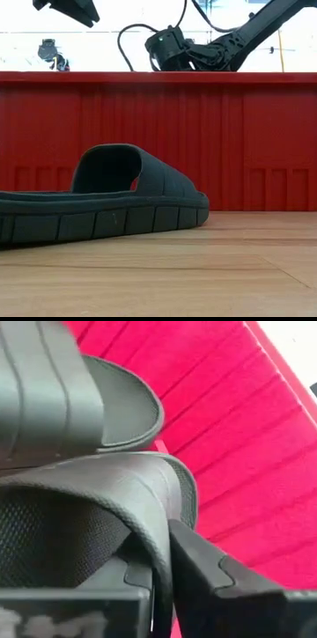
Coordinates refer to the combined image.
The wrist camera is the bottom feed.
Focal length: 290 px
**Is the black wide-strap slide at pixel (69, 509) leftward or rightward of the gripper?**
left

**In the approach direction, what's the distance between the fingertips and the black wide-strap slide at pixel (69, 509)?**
12mm

